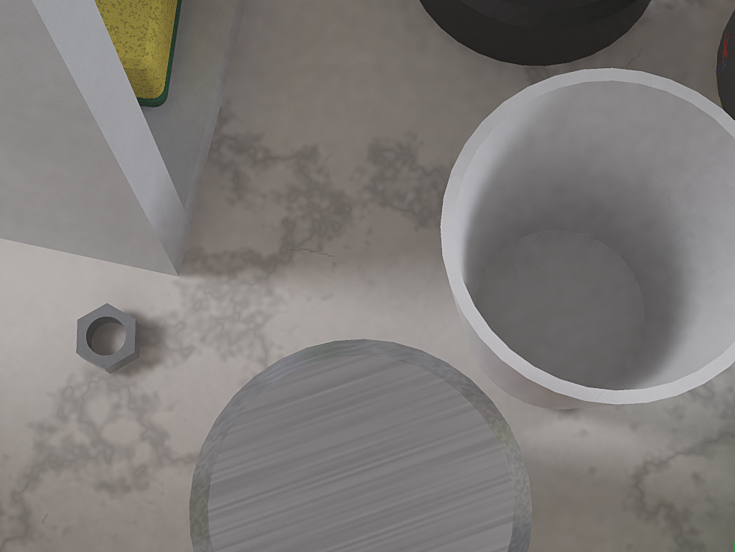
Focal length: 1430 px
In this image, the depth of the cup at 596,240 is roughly 40.6 cm.
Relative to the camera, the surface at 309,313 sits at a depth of 40.4 cm.
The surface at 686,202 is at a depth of 35.6 cm.
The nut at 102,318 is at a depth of 39.7 cm.
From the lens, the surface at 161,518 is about 39.1 cm away.
